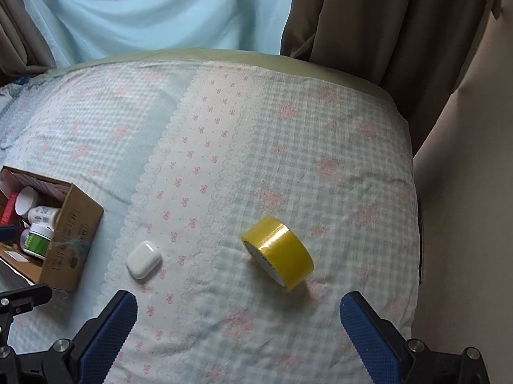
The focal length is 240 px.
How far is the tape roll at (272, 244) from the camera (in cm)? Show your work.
Real size ≈ 8.6 cm
Edge pixels: (254, 225), (303, 279)
Apparent size = √((303 − 254)² + (279 − 225)²) = 73 px
Depth = focal length × real size / apparent size = 240 × 8.6 / 73 = 28.3 cm
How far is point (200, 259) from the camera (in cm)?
34.8
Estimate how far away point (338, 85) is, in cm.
45.1
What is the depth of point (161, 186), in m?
0.394
